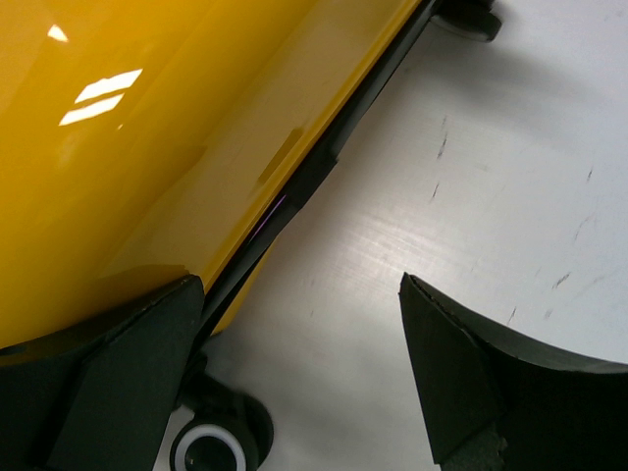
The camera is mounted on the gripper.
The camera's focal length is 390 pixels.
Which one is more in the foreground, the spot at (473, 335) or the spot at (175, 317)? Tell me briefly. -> The nearer one is the spot at (473, 335).
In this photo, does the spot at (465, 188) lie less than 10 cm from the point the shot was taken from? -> No.
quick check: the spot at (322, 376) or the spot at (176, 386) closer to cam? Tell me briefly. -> The spot at (176, 386), I think.
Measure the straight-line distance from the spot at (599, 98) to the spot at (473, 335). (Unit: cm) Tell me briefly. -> My estimate is 28.4 cm.
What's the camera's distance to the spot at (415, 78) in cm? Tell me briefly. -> 29.7 cm from the camera.
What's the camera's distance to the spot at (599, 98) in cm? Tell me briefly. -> The spot at (599, 98) sits about 27.6 cm away.
